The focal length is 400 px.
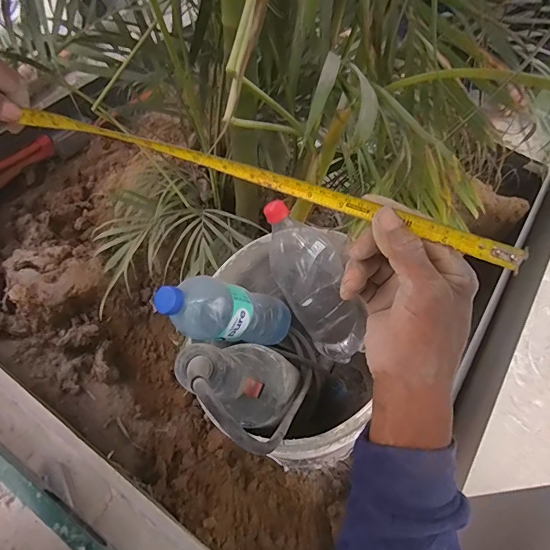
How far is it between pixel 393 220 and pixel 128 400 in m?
0.646

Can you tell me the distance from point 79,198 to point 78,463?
67.6cm

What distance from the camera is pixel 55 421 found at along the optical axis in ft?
2.107

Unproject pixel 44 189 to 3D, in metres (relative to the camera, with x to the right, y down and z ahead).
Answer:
(-0.601, -0.223, 1.046)

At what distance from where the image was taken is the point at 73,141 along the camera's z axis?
106.4 centimetres

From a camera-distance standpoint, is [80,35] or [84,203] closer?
[80,35]

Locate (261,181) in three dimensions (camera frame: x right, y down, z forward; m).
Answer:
(-0.011, -0.074, 0.318)

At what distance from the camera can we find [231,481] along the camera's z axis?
681 millimetres

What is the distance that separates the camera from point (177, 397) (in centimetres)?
78.8

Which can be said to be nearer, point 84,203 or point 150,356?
point 150,356

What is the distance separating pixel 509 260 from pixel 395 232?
0.245ft

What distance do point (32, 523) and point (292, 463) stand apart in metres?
0.382

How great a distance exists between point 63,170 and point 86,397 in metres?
0.638

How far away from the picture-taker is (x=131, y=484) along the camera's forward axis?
24.03 inches

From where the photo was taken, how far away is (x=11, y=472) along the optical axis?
0.537 meters

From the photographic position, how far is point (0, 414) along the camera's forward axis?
0.643 metres

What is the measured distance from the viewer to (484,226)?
934 mm

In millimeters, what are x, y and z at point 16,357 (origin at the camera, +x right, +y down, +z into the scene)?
(-474, 151, 733)

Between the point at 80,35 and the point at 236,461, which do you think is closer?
the point at 80,35

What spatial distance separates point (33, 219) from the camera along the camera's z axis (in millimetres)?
925

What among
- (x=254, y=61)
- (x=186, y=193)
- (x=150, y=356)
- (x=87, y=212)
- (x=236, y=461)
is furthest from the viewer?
(x=87, y=212)

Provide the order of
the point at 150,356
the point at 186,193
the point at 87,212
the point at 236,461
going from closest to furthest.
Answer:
the point at 236,461, the point at 186,193, the point at 150,356, the point at 87,212

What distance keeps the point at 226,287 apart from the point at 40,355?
48.9cm
